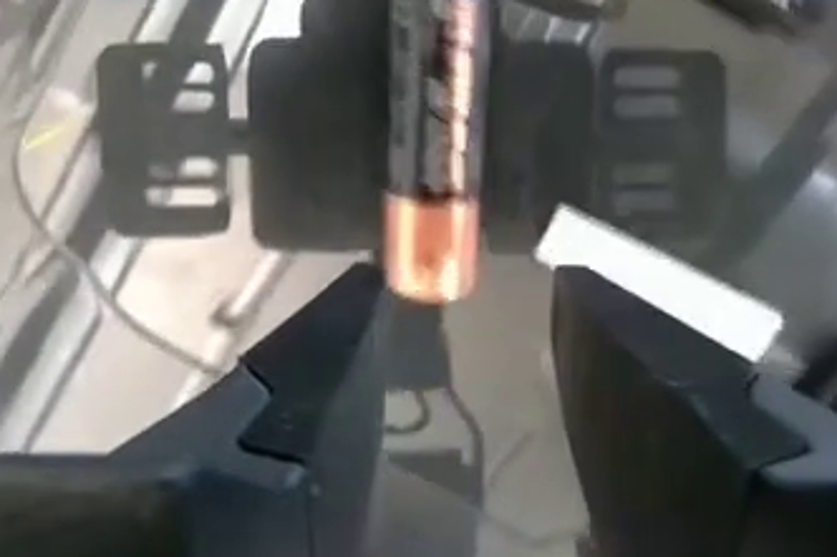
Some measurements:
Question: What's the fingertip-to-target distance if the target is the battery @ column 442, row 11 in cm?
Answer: 4.3 centimetres

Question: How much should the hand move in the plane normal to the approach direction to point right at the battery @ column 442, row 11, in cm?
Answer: left: 0.3 centimetres; up: 3.6 centimetres

